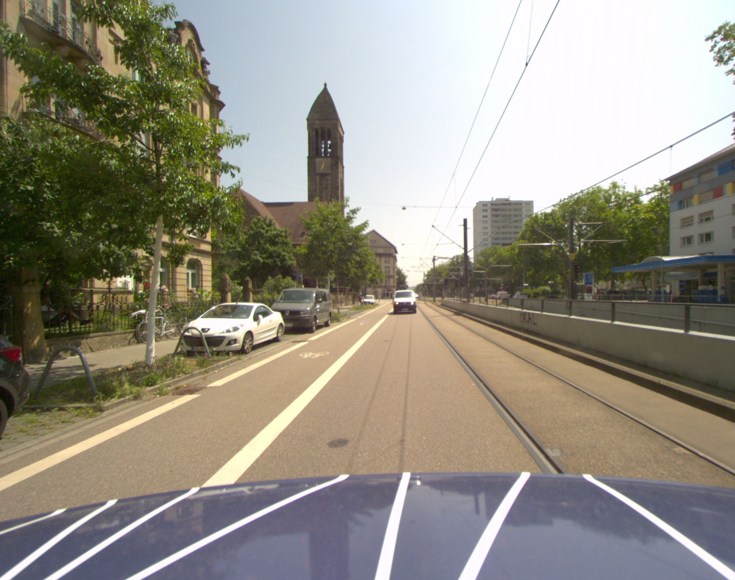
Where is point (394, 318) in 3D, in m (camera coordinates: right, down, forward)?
(1.99, 1.99, 23.81)

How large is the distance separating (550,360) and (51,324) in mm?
13438

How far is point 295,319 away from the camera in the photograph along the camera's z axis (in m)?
14.9

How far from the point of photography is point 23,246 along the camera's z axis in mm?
9070

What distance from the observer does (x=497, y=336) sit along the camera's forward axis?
510 inches

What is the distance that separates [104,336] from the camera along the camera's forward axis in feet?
36.7

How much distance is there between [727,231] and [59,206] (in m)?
61.6

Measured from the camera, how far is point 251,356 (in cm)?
1053

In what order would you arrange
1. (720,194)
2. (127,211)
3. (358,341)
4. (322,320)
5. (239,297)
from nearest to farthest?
(127,211), (358,341), (322,320), (239,297), (720,194)

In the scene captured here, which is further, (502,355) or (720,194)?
(720,194)

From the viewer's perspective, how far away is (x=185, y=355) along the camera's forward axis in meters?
9.58

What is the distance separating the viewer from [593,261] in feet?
196

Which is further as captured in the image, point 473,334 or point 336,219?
point 336,219

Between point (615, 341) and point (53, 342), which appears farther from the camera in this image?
point (53, 342)

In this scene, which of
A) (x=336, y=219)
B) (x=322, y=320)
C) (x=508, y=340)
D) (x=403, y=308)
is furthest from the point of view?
(x=403, y=308)

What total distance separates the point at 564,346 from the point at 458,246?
1758 centimetres

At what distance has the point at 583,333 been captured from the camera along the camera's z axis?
786cm

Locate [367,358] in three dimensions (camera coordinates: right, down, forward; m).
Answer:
(0.06, 1.87, 9.54)

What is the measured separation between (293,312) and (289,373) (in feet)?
23.0

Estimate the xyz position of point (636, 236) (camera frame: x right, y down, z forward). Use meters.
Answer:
(46.49, -9.17, 55.76)

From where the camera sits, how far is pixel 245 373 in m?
8.40

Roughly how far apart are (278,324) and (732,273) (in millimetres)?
56007

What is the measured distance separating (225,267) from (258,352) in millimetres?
44592
